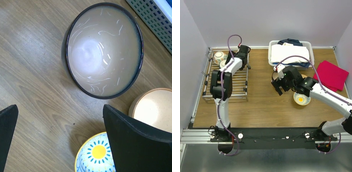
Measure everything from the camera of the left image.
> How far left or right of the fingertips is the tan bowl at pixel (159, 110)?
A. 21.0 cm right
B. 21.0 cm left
A
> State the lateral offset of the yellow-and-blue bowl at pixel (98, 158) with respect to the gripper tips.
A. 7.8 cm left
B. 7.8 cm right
B
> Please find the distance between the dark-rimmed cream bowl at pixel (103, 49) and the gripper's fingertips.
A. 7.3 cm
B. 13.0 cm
B
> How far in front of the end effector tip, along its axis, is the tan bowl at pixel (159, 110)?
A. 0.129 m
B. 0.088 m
B
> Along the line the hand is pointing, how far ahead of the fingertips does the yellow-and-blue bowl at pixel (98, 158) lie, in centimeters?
1.0 cm
